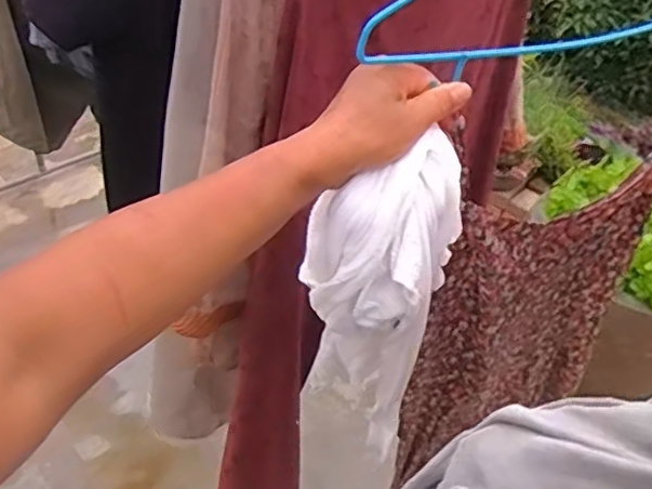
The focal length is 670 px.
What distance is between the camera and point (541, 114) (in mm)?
2258

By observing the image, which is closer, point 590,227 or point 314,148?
point 314,148

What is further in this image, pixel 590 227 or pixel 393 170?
pixel 590 227

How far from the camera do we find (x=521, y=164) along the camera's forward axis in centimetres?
218.7

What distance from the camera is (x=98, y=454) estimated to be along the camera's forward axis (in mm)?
1619

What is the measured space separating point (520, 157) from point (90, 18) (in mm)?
1562

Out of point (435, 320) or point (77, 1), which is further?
point (77, 1)

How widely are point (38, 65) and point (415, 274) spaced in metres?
1.071

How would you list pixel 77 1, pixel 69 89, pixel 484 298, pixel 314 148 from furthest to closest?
pixel 69 89, pixel 77 1, pixel 484 298, pixel 314 148

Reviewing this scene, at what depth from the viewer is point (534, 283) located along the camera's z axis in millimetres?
680

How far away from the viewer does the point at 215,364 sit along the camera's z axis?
32.26 inches

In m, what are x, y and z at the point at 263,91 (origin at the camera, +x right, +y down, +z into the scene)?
(-0.056, -0.136, 0.599)

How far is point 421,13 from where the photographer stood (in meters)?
0.667

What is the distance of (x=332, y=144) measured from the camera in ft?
1.365

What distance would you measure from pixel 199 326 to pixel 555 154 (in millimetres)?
1864

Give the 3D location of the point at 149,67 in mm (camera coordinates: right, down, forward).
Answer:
(-342, -344, 1294)

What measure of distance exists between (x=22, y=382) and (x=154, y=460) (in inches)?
54.38

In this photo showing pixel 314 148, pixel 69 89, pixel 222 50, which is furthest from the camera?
pixel 69 89

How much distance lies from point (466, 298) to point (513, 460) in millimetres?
447

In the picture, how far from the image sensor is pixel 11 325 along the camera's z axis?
0.329 meters

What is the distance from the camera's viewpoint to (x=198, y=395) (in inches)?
35.15

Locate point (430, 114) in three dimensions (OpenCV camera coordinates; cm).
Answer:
(6.8, -8.5, 44.6)

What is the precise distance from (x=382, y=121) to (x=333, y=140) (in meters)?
0.035
